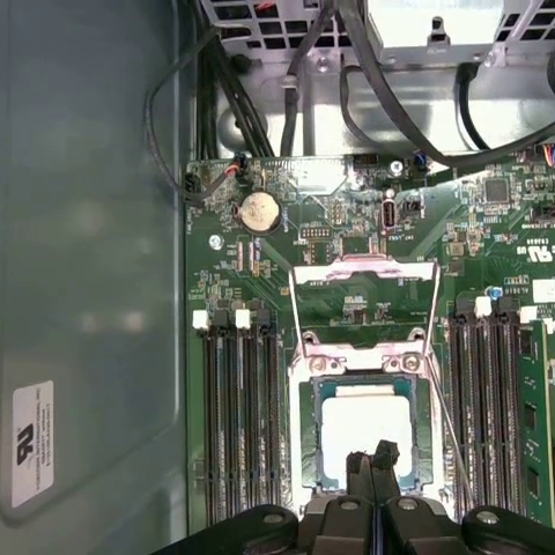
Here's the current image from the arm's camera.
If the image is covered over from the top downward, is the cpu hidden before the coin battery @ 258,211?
no
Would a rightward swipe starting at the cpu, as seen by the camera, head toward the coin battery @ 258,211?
no
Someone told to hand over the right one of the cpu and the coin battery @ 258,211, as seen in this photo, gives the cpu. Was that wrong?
no
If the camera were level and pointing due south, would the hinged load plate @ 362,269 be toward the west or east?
west
